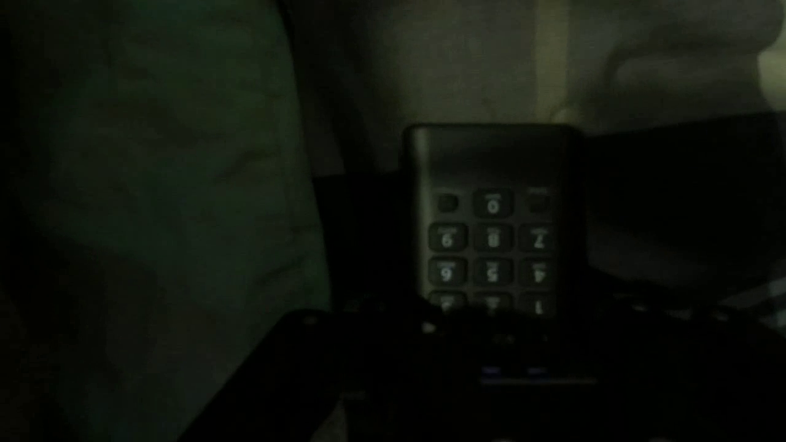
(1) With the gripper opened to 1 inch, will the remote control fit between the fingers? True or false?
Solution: false
